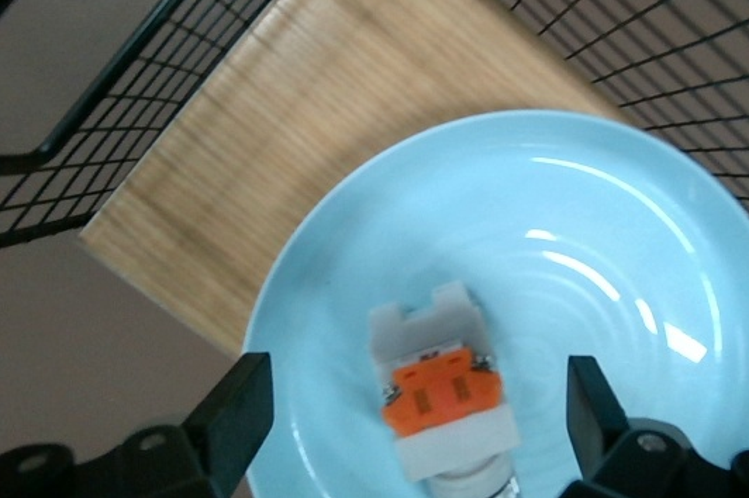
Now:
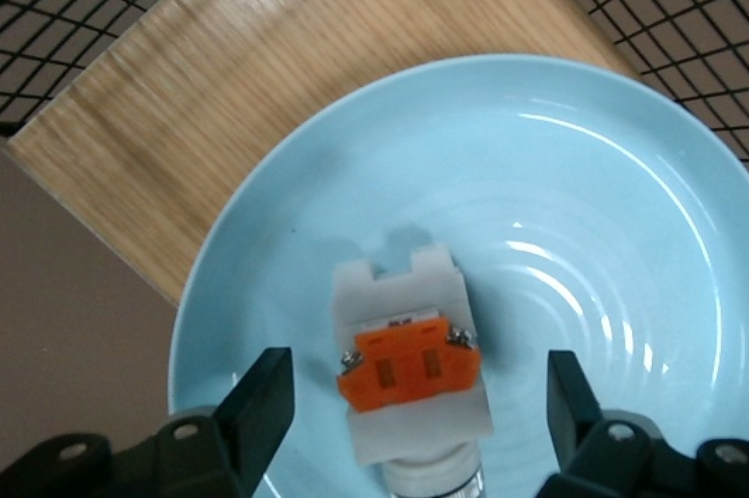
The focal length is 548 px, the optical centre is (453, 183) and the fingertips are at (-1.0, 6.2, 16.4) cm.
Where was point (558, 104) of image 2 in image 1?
[552, 147]
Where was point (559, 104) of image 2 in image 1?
[553, 146]
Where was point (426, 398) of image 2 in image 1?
[459, 419]
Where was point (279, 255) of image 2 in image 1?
[319, 306]
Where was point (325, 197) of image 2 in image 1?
[354, 251]
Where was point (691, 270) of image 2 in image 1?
[687, 279]
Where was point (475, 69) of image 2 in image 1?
[475, 127]
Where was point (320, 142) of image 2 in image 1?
[344, 207]
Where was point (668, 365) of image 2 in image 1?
[674, 363]
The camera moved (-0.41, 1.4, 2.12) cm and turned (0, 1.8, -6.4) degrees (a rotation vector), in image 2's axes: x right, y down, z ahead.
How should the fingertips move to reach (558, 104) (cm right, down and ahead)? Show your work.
In image 1: (552, 147)
Lens distortion: small
With the camera's turn undone = (552, 147) rotated by (0, -1.8, 6.4) degrees = (538, 157)
Shift in y = 157 - 104 = 53 px
Pixels from centre = 157 - 183 = -26 px
Depth = (focal length * move down - pixels from centre * move ahead) / shift = (548 * 1.4 - (-26) * 2.12) / 53 = (767.2 - (-55.12)) / 53 = 822.32 / 53 = 15.5 cm
Right of the camera = (x - centre x) * depth / focal length = (558 - 453) * 15.5 / 548 = 3.0 cm
Down from the camera = (y - centre y) * depth / focal length = (104 - 183) * 15.5 / 548 = -2.2 cm
From the fingertips = (right, down, depth) - fingertips = (3.0, -2.2, 15.5) - (-1.0, 6.2, 16.4) = (4.0, -8.4, -0.9) cm
Is that point where the fingertips would close? no
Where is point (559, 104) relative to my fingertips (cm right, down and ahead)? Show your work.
In image 1: (553, 146)
Lens distortion: small
With the camera's turn undone = (553, 146) rotated by (0, -1.8, 6.4) degrees = (539, 157)
Shift in y = 157 - 104 = 53 px
Pixels from centre = 157 - 183 = -26 px
Depth = (focal length * move down - pixels from centre * move ahead) / shift = (548 * 1.4 - (-26) * 2.12) / 53 = (767.2 - (-55.12)) / 53 = 822.32 / 53 = 15.5 cm
Right of the camera = (x - centre x) * depth / focal length = (559 - 453) * 15.5 / 548 = 3.0 cm
Down from the camera = (y - centre y) * depth / focal length = (104 - 183) * 15.5 / 548 = -2.2 cm
From the fingertips = (right, down, depth) - fingertips = (3.0, -2.2, 15.5) - (-1.0, 6.2, 16.4) = (4.0, -8.4, -0.9) cm
Is that point where the fingertips would close? no
